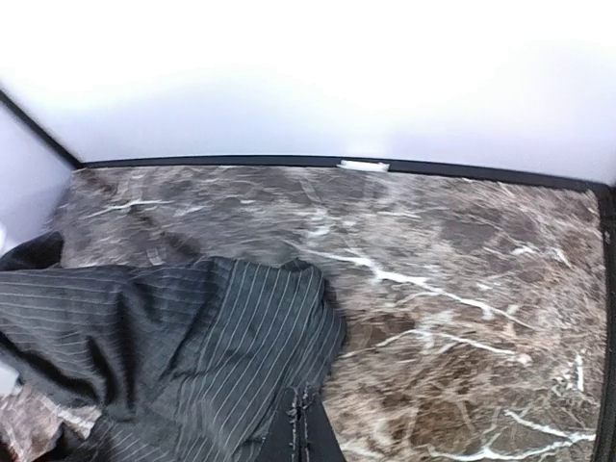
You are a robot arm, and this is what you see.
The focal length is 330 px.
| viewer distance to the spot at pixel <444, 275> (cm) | 34.0 |
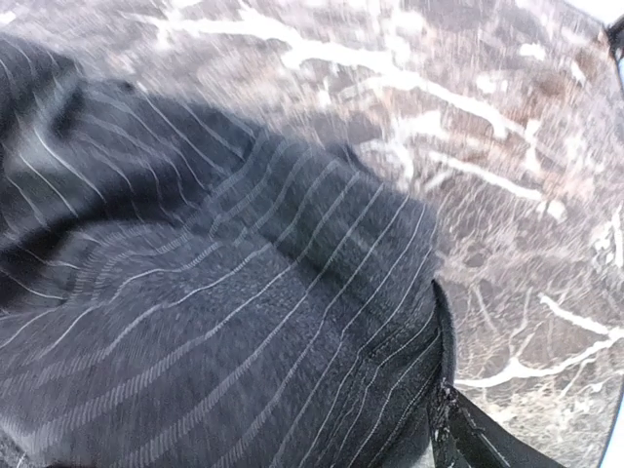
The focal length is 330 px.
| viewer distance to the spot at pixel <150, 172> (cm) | 16.1 |
